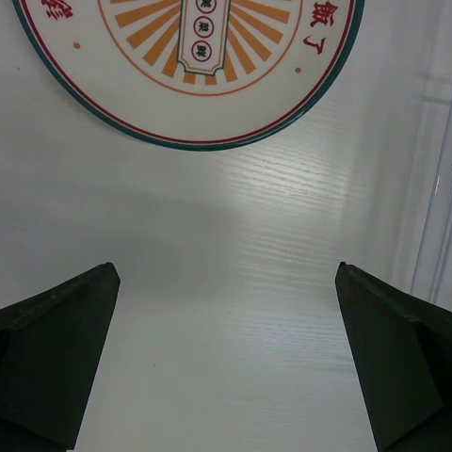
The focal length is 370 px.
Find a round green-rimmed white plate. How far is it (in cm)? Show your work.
Location: (183, 74)
Edge pixels: (54, 75), (336, 75)
Size in pixels = 336 - 54 = 282 px
Real size ≈ 16.5 cm
Distance from the camera = focal length * real size / size in pixels = 370 * 16.5 / 282 = 21.6 cm
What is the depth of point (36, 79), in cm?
22.1
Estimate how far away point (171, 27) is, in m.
0.223
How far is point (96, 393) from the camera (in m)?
0.264
